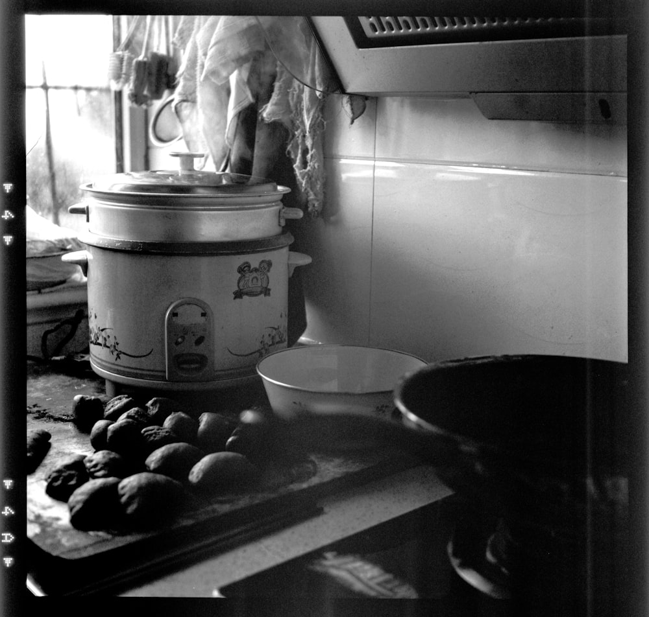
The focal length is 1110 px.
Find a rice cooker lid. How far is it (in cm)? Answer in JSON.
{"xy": [185, 181], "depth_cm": 150.2}
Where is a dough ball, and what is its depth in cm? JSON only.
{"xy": [223, 473], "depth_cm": 126.4}
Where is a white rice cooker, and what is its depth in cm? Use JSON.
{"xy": [184, 275], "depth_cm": 147.3}
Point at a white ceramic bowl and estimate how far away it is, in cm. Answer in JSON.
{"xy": [333, 378], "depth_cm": 152.4}
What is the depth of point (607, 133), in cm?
135.8
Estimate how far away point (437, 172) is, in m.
1.56
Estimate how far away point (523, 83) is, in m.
1.28
